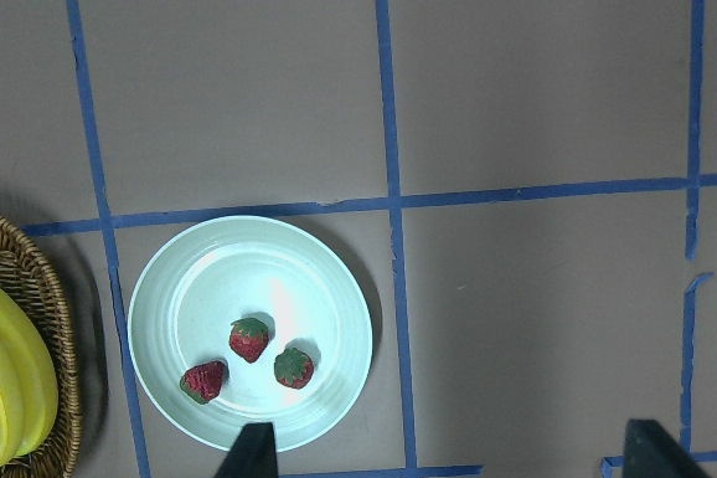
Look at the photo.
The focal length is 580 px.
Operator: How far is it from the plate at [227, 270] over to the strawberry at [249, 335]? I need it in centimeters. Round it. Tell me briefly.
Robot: Straight line: 6 centimetres.
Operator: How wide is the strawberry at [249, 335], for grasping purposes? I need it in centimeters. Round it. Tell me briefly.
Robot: Probably around 3 centimetres.
